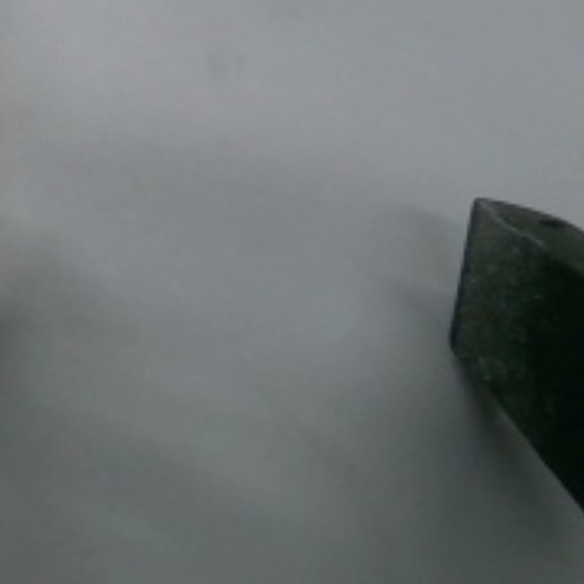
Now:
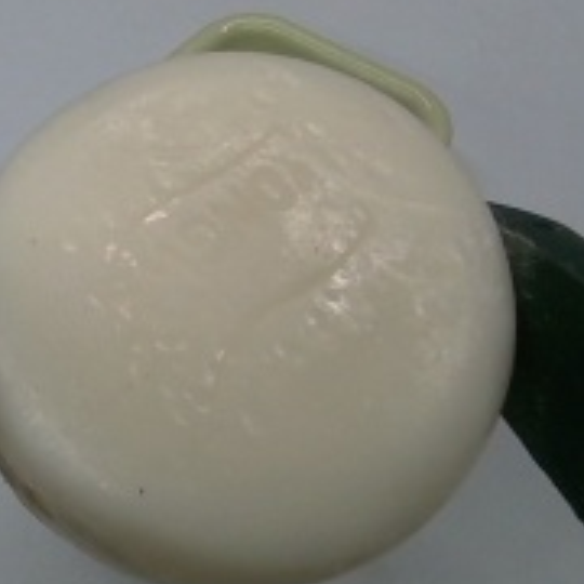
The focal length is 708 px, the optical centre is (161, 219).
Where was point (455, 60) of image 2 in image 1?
out of view
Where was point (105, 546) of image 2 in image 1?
moved
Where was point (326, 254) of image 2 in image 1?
moved
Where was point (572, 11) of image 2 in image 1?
out of view
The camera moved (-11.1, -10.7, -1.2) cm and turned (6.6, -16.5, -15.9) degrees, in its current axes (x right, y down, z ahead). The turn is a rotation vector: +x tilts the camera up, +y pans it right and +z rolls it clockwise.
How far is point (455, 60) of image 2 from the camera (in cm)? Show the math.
Match in image 1: out of view, so can't triangulate
Depth ≈ 25.3 cm
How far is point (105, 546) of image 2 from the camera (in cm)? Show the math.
Match in image 1: it moved, so can't triangulate
Depth ≈ 6.8 cm
